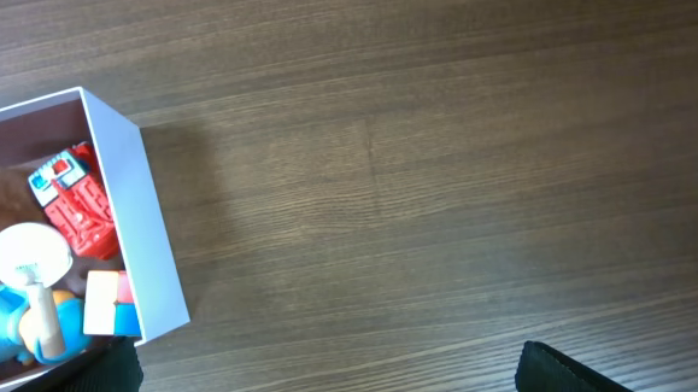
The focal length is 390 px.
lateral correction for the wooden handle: Left.
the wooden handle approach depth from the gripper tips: 16.1 cm.
